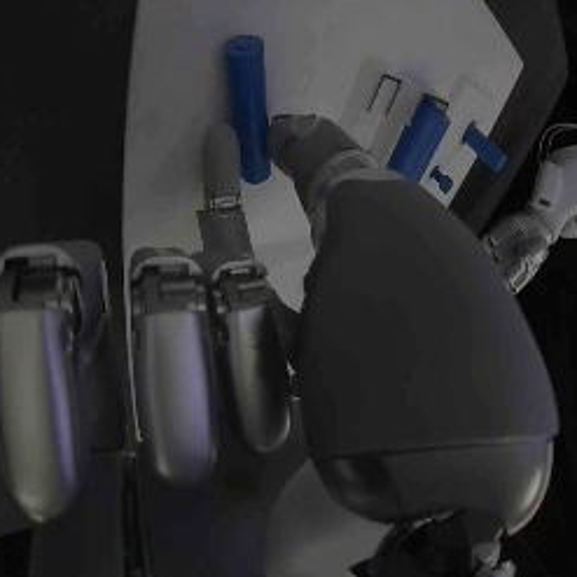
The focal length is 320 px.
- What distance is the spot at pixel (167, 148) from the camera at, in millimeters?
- approximately 116 mm
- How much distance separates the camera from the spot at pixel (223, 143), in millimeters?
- approximately 119 mm
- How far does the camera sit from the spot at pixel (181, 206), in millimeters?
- approximately 138 mm
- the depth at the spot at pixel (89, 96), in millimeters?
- approximately 87 mm
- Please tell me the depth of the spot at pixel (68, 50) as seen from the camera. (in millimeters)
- approximately 73 mm
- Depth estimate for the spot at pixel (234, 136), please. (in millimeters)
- approximately 123 mm
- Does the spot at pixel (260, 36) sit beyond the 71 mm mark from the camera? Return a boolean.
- true
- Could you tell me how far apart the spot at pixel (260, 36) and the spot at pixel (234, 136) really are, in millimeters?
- approximately 35 mm
